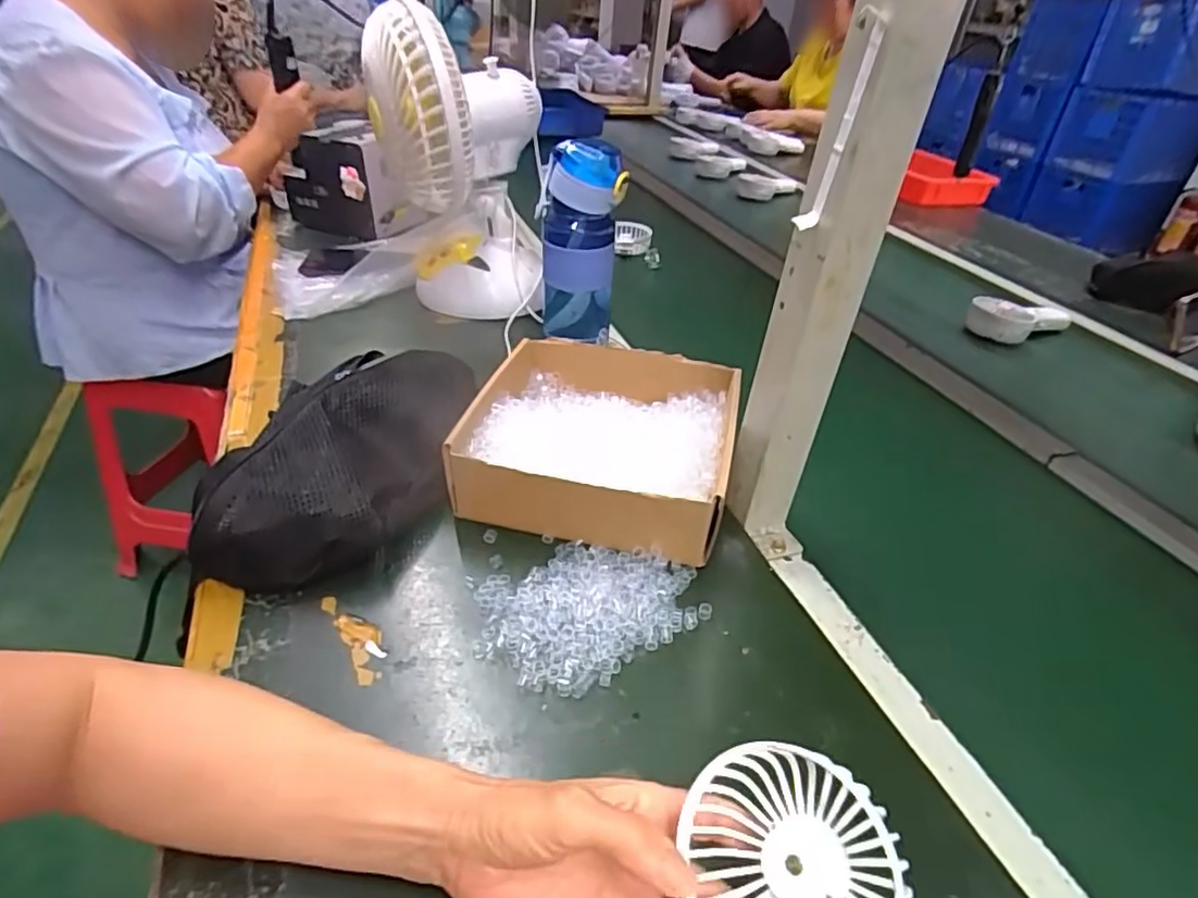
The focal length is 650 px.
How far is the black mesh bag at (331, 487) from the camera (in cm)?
53.1
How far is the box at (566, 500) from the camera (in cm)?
56.9
